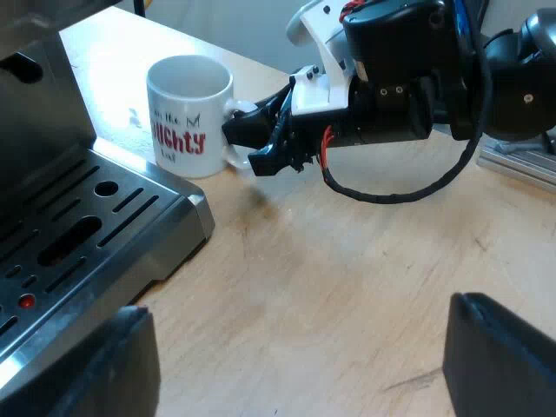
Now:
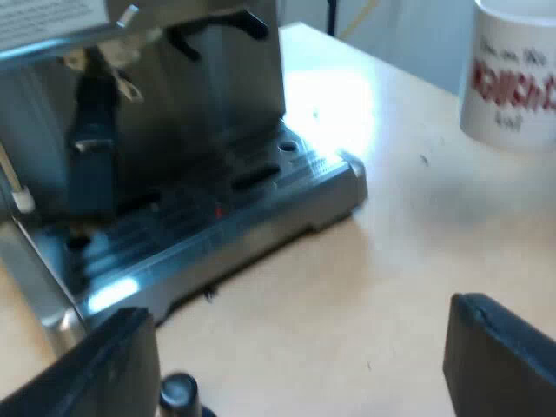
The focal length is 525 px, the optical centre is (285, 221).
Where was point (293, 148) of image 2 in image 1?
[113, 191]
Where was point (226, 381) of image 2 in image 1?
out of view
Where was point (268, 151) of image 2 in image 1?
[81, 200]
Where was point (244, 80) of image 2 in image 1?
[29, 117]
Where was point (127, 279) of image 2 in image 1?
out of view
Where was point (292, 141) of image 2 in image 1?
[110, 180]
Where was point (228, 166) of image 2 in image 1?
[32, 232]
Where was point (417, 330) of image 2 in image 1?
[295, 377]
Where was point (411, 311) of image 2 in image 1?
[285, 355]
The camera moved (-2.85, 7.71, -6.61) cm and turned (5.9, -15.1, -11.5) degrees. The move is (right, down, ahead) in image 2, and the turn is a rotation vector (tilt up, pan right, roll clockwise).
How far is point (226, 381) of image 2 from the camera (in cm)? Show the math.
Same point in image 1: out of view, so can't triangulate
Estimated depth ≈ 39.5 cm
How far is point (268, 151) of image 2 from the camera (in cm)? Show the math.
Same point in image 1: (81, 200)
Lens distortion: small
Without the rotation = (81, 200) rotated by (-5.9, 15.1, 11.5) degrees = (230, 229)
Shift in y = 229 - 151 = 78 px
Pixels from centre = 229 - 221 = 8 px
Depth = (focal length · move down - pixels from centre · move ahead) / shift = (525 · 7.71 - 8 · (-6.61)) / 78 = (4047.75 - (-52.88)) / 78 = 4100.63 / 78 = 52.6 cm
